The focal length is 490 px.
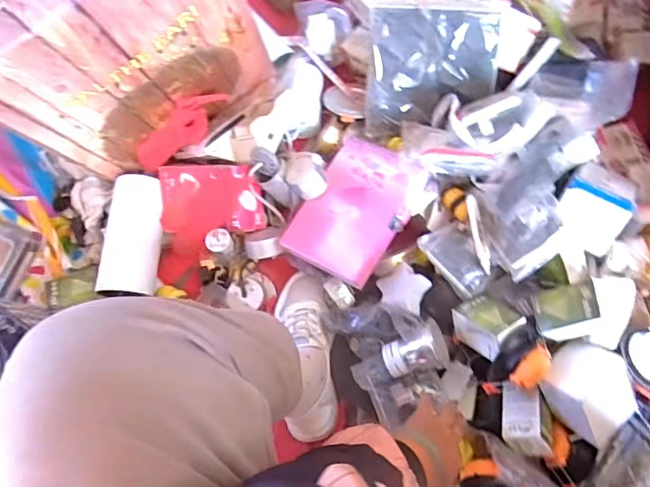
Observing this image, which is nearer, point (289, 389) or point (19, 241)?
point (289, 389)

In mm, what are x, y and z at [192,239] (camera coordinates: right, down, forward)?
(-202, -6, 768)

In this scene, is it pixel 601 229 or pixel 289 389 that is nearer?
pixel 289 389

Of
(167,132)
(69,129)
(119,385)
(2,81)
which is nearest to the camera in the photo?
(119,385)

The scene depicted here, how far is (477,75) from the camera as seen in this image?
0.738 metres

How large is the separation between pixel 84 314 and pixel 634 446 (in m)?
0.686

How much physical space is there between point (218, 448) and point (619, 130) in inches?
30.94

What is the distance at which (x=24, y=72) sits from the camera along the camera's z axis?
0.488 m

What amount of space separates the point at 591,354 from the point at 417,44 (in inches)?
19.54

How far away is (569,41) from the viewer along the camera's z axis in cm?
75.5

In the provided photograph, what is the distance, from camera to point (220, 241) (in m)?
0.746

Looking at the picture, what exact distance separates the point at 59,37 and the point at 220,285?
408 mm

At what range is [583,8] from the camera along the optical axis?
2.532 ft

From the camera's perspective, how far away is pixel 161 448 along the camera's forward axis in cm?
31.1

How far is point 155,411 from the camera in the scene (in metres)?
0.309

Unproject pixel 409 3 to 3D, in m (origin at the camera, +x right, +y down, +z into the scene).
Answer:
(0.123, -0.349, 0.703)

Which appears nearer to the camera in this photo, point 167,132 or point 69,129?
point 69,129

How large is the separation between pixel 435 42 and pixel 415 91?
0.246 ft

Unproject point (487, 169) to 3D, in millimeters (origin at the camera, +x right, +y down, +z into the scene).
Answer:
(229, -104, 672)

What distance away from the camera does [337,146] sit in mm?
801

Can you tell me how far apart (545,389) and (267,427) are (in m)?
0.401

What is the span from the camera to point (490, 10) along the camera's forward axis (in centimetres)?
69.7

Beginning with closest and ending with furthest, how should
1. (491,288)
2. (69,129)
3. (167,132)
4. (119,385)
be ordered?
1. (119,385)
2. (69,129)
3. (491,288)
4. (167,132)
